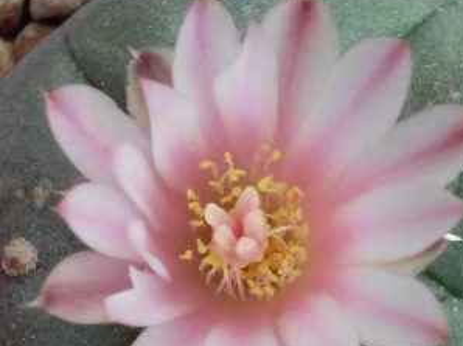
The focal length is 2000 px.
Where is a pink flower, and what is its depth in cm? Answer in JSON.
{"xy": [260, 211], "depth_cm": 11.6}
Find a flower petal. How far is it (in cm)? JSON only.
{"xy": [204, 59], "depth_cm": 11.7}
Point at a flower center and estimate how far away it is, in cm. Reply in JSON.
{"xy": [249, 228], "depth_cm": 11.5}
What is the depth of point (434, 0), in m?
0.148
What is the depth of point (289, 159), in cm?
12.0
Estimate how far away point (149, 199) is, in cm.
11.5
